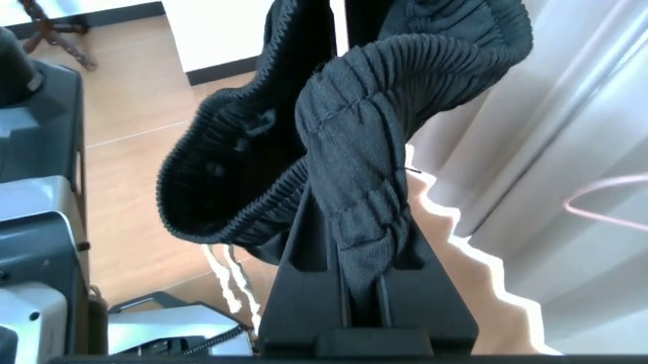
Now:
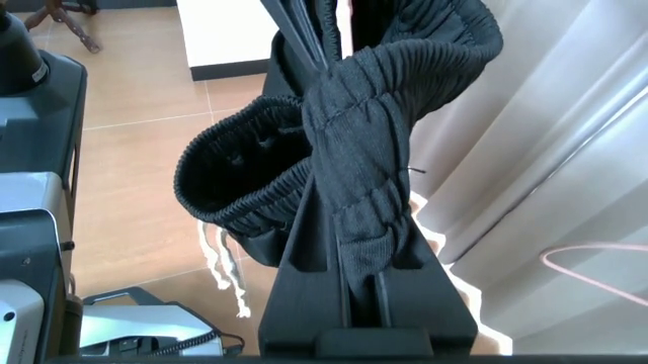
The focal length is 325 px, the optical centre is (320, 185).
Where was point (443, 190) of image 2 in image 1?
[452, 163]
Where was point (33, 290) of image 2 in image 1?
[55, 290]
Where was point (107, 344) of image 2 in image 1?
[139, 348]
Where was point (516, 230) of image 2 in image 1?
[531, 192]
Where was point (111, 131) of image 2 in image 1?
[116, 145]
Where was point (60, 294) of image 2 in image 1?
[81, 293]
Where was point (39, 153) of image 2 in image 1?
[45, 159]
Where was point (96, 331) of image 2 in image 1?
[127, 336]
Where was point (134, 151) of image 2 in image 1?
[140, 161]
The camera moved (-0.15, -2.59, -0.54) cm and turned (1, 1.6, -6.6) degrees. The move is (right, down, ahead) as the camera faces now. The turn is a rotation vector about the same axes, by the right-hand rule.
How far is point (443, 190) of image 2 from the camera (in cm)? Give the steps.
Match in image 1: (452, 163)
Lens distortion: small
With the camera's turn undone = (452, 163) rotated by (-1, -1.6, 6.6) degrees = (443, 184)
Parallax in y = 184 - 190 = -6 px, too small to triangulate
Depth: about 125.1 cm
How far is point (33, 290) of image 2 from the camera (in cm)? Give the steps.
Match in image 1: (55, 290)
Lens distortion: small
With the camera's turn undone = (55, 290) rotated by (-1, -1.6, 6.6) degrees = (27, 266)
Parallax in y = 266 - 290 = -24 px
Pixels from centre = 266 - 185 = 81 px
Depth = (focal length * move down - pixels from centre * move ahead) / parallax = (325 * (-2.59) - 81 * (-0.54)) / (-24) = (-841.75 - (-43.74)) / (-24) = -798.01 / (-24) = 33.3 cm
